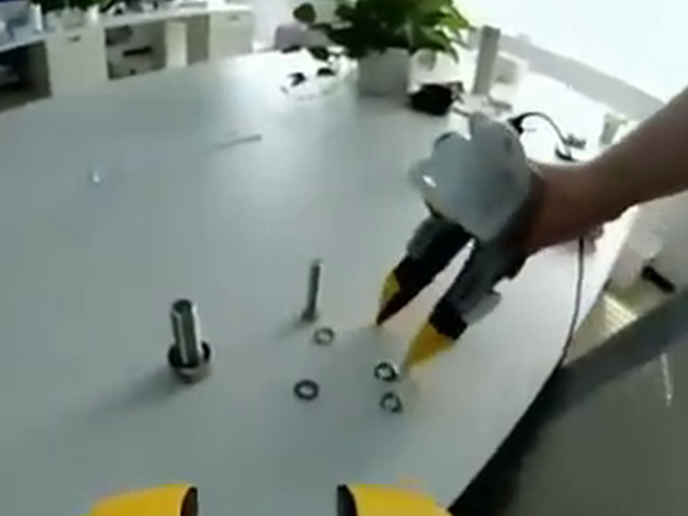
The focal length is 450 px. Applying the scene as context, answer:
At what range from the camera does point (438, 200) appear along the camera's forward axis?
28.2 centimetres

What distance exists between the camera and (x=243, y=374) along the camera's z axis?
0.332 meters

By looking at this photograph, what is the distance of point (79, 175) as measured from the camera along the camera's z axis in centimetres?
56.5

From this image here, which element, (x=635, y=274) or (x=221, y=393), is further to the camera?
(x=635, y=274)

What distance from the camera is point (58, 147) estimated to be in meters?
0.643

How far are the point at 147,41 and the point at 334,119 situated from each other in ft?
13.707

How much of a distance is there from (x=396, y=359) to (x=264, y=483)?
15.3 cm

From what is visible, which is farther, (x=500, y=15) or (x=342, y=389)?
(x=500, y=15)

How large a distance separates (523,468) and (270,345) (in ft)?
0.740

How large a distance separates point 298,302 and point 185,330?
0.133 m

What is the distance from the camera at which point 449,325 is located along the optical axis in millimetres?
333

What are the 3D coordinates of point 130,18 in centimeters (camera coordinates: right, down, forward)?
(-144.2, -177.5, 264.9)

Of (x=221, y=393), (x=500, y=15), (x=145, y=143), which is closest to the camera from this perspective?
(x=221, y=393)

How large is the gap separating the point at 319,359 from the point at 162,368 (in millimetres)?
126

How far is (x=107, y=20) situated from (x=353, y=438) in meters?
3.414

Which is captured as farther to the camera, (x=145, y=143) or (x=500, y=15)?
(x=500, y=15)

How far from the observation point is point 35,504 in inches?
8.17

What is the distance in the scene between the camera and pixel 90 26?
2311mm

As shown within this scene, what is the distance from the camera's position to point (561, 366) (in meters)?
0.394

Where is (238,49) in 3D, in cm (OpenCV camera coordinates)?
(-77.1, -167.0, 324.9)

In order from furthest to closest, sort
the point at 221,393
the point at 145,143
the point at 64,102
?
the point at 64,102, the point at 145,143, the point at 221,393

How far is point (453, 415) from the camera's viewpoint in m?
0.329

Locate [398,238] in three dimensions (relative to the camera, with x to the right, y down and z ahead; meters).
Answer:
(0.063, -0.022, 0.520)
